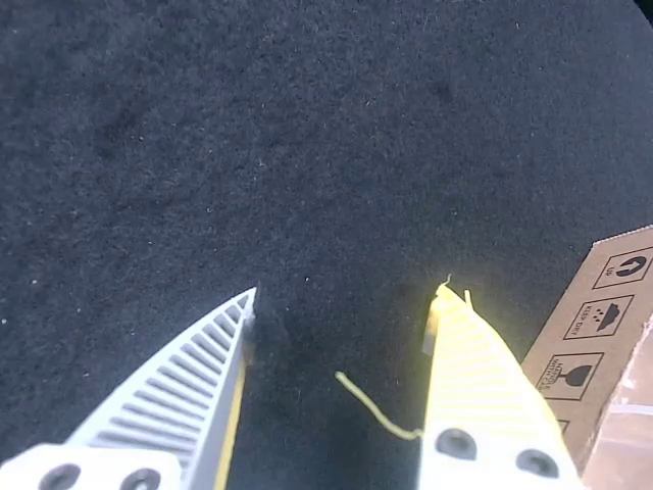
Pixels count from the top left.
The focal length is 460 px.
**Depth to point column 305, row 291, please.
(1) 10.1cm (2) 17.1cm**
2

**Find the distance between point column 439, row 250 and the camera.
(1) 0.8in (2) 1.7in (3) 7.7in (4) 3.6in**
3

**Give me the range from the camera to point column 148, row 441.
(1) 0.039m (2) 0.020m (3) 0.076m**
3

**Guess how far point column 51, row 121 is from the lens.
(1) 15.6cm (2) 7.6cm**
1

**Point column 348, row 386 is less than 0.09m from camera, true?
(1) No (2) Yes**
1

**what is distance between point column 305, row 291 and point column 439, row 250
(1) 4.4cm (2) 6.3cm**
2

